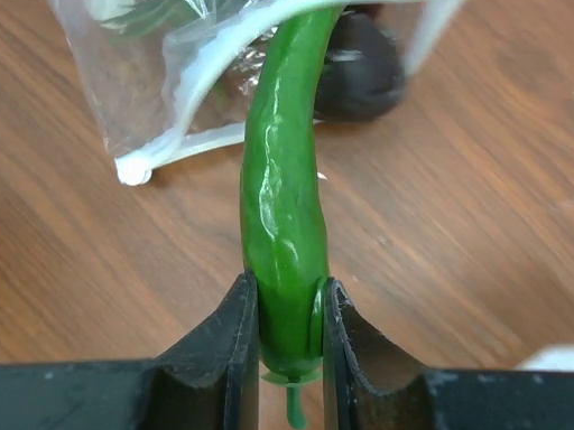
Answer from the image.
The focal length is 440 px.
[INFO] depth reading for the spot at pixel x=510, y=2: 27.4 cm
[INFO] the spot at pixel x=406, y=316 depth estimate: 26.6 cm
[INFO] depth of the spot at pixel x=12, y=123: 27.8 cm
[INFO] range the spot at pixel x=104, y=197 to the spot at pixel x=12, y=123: 7.4 cm
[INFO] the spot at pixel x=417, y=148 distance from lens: 27.1 cm
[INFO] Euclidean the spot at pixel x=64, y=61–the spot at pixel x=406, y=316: 26.4 cm
